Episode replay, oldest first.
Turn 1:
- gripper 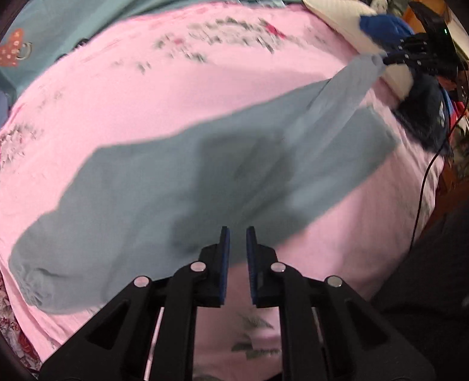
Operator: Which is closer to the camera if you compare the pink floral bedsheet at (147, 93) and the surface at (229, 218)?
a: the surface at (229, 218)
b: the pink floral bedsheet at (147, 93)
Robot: a: the surface at (229, 218)
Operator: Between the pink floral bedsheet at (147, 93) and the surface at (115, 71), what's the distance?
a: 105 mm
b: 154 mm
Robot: a: 105 mm
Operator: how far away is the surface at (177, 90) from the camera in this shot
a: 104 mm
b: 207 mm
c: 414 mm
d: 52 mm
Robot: b: 207 mm
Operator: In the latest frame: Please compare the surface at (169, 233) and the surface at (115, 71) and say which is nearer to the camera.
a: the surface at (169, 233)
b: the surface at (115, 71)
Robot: a: the surface at (169, 233)
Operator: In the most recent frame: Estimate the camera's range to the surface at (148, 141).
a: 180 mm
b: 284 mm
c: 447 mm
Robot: a: 180 mm
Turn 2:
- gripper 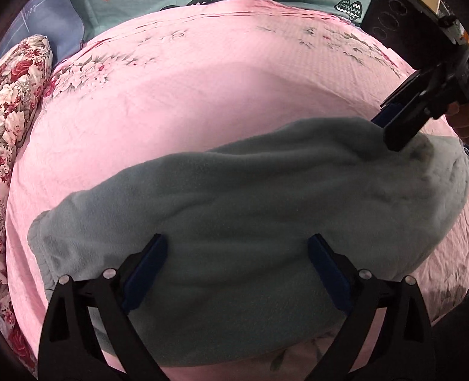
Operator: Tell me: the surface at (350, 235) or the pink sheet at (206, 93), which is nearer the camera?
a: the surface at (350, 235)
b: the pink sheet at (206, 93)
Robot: a: the surface at (350, 235)
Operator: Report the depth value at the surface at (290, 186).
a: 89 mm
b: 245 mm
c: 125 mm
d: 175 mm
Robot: c: 125 mm
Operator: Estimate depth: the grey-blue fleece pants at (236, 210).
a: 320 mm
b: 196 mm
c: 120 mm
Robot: c: 120 mm
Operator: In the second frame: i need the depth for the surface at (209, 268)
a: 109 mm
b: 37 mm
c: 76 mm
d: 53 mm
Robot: a: 109 mm
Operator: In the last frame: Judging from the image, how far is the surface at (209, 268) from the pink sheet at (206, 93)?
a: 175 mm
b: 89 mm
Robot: a: 175 mm
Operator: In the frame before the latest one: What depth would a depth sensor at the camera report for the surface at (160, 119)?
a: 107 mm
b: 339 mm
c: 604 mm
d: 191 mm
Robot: d: 191 mm
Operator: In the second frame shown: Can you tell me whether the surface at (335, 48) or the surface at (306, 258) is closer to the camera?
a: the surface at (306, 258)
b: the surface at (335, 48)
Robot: a: the surface at (306, 258)
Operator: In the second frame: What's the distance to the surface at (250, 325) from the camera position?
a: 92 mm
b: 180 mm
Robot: a: 92 mm
